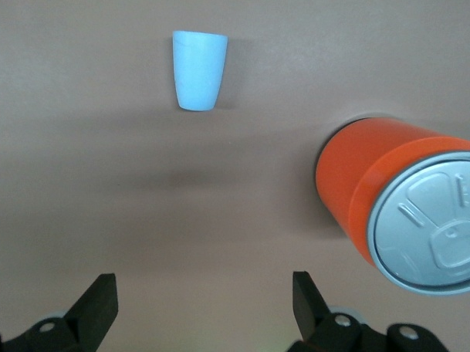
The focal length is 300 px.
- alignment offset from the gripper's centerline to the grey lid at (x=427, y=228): 224 mm to the right, 21 mm down
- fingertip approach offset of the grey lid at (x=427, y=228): 141 mm
